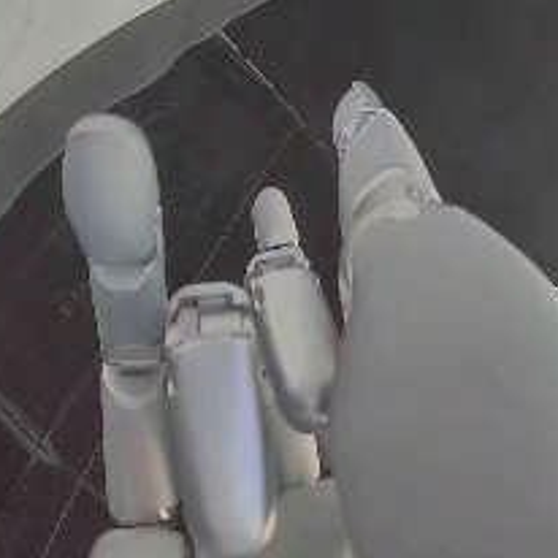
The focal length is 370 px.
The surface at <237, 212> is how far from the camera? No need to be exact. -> 839 mm
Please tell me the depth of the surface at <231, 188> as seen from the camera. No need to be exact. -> 841 mm
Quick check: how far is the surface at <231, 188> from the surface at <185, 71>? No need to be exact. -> 241 mm
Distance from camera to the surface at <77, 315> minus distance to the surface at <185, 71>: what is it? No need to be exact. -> -107 mm
